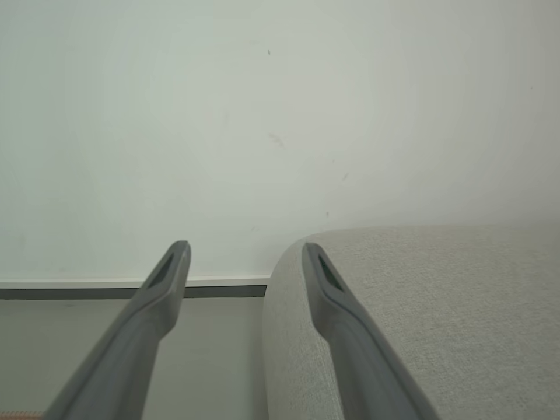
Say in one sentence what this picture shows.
Two grey gripper fingers are in front of a rounded, light grey fabric-like object, with a plain whitish wall behind it.

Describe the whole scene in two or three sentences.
A pale wall with a few small marks fills the upper part of the view, with a light strip and a dark line along its bottom edge and a grey surface below. A rounded light grey object with a textured, fabric-like surface takes up the lower right. Two grey gripper fingers reach up from the bottom, and a bit of reddish material shows in the lower left corner.

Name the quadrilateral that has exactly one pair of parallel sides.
A trapezoid (trapezium in British English)

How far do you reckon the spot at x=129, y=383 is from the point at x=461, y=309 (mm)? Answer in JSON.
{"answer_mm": 304}

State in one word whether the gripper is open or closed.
Open

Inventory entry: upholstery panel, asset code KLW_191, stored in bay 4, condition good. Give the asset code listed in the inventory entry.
The asset code is KLW_191.

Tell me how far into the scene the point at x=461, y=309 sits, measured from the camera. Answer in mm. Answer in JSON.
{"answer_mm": 277}

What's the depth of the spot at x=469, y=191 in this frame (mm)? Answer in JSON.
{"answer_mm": 725}

